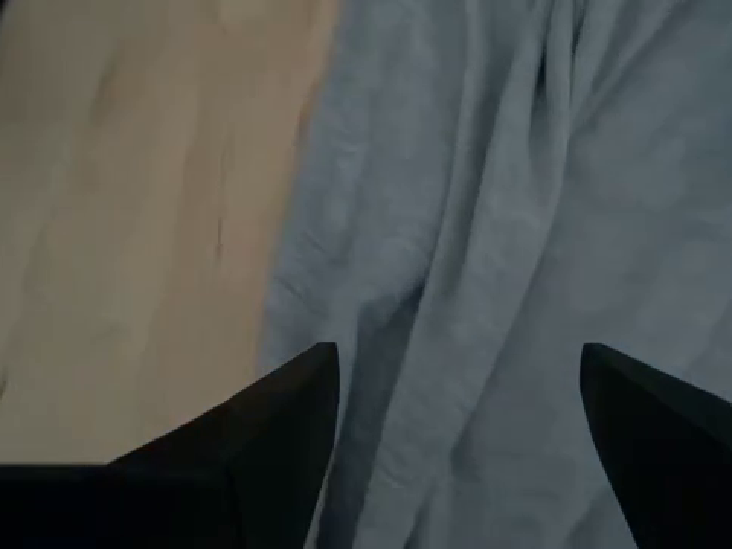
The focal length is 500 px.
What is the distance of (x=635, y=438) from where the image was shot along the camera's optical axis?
0.262ft

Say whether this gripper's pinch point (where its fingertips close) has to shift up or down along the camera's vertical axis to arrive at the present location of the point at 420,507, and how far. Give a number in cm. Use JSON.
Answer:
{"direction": "down", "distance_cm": 5.5}

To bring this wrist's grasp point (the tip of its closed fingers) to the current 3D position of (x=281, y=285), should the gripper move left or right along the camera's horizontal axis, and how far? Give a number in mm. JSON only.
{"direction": "left", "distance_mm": 52}

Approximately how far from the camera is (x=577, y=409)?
0.530 ft

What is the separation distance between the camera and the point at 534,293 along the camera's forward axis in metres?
0.178

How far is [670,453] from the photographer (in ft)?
0.232

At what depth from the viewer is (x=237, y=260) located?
0.639 ft

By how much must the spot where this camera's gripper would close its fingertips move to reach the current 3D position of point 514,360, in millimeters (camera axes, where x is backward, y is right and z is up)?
(-62, 31, -11)

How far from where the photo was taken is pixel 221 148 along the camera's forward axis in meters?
0.214

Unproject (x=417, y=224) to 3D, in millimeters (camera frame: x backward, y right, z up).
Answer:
(-193, 20, 19)

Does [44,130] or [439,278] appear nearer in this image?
[439,278]

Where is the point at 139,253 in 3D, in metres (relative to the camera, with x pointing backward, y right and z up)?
(-0.199, -0.086, 0.008)

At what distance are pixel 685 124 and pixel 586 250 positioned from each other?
3.03 inches

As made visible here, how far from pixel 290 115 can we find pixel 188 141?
0.044 metres

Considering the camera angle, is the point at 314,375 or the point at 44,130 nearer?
the point at 314,375

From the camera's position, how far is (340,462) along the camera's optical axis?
16.4cm

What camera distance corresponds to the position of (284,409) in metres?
0.074

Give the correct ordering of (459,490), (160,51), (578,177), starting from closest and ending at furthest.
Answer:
(459,490)
(578,177)
(160,51)

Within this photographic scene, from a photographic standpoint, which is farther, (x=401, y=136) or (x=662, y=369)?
(x=401, y=136)

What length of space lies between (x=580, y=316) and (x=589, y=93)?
0.334ft

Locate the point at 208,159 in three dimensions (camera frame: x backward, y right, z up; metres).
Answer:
(-0.212, -0.065, 0.048)

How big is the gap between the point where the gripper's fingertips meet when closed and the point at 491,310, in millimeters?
74

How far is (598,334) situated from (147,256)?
17.1cm

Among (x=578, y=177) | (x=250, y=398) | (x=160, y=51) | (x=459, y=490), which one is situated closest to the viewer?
(x=250, y=398)

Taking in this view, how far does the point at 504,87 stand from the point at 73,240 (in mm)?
186

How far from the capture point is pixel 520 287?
0.178m

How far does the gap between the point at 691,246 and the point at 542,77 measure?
0.313 feet
